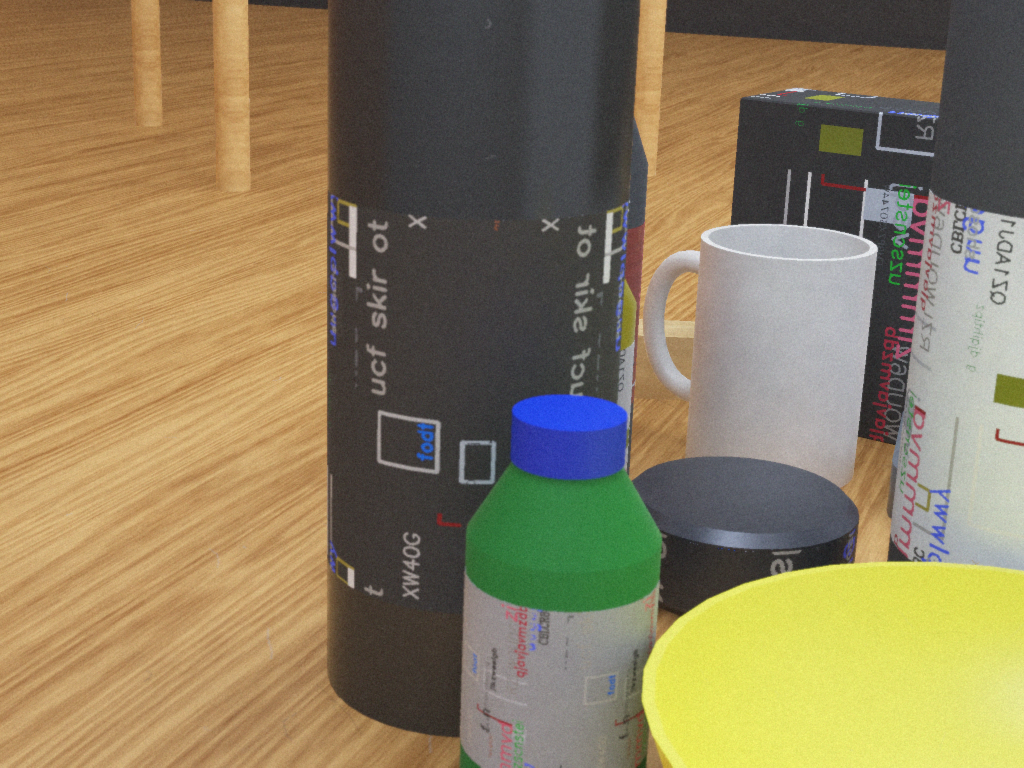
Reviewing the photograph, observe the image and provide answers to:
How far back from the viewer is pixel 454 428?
1.423ft

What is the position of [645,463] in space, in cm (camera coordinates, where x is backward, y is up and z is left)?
(-69.5, -3.5, -5.9)

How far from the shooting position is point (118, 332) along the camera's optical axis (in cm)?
86.9

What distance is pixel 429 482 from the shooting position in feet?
1.443

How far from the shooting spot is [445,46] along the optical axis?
40.4 cm

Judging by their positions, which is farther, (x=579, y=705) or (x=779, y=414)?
(x=779, y=414)

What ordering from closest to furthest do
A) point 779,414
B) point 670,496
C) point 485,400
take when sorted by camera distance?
point 485,400 < point 670,496 < point 779,414

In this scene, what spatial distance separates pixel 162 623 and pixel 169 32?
2.317m

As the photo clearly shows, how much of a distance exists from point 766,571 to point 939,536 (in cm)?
6.6

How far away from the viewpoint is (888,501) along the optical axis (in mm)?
646

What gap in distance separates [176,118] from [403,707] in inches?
52.08

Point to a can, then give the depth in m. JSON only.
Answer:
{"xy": [741, 524], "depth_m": 0.537}

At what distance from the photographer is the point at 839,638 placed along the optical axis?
18.00 inches

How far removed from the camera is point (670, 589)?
0.542 metres

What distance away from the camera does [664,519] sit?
542mm

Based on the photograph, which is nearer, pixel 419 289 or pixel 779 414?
pixel 419 289

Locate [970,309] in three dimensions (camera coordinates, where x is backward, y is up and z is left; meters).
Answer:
(-0.464, 0.022, -0.136)

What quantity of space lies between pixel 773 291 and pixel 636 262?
60 millimetres
